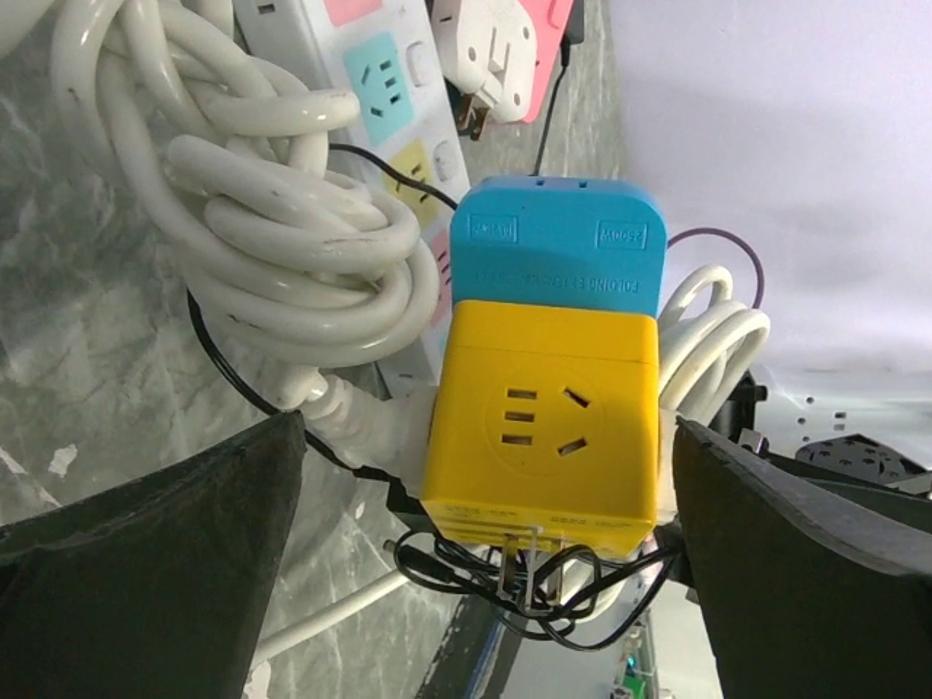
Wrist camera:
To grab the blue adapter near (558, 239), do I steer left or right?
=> right
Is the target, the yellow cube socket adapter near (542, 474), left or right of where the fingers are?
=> right
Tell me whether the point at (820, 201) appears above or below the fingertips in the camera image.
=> above
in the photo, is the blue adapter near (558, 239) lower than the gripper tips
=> no
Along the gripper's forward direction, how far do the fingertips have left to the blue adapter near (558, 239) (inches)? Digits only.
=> 2.4
